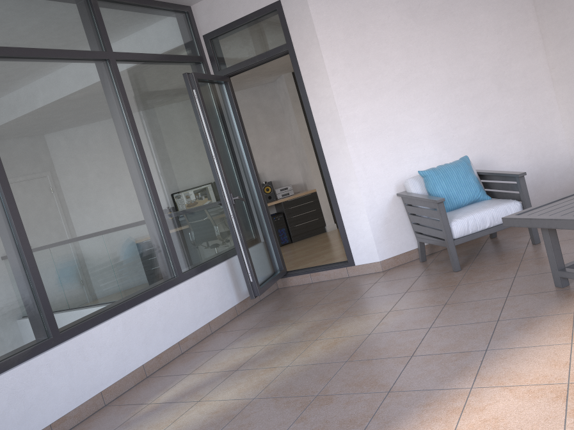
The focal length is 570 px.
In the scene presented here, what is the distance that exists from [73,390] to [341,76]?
3302mm

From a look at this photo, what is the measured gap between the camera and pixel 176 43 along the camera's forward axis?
5256 millimetres

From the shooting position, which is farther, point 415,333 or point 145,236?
point 145,236

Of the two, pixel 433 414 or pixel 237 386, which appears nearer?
pixel 433 414

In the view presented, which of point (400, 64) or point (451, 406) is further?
point (400, 64)

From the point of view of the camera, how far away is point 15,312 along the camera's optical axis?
3.41m

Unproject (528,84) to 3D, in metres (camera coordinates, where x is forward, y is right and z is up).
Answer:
(5.55, 2.37, 1.29)

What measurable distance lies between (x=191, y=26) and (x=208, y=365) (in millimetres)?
3270

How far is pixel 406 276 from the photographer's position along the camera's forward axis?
15.6 feet

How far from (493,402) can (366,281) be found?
267 centimetres

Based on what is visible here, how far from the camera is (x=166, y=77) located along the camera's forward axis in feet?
16.5

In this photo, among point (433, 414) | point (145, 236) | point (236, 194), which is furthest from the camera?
point (236, 194)

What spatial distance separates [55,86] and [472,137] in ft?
12.0

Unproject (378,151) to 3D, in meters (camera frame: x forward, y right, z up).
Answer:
(5.14, 0.83, 0.57)

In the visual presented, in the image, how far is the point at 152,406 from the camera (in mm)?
3477

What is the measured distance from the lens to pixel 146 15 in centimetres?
498

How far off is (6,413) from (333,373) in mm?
1834

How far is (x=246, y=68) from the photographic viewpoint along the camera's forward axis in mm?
5420

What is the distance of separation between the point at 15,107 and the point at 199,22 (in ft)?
7.67

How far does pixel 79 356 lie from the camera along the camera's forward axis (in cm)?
364

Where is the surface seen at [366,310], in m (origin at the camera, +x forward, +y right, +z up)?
(4.14, 0.58, -0.70)

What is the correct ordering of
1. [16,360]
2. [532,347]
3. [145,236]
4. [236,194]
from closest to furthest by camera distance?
[532,347], [16,360], [145,236], [236,194]

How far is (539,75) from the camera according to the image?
5.58 meters
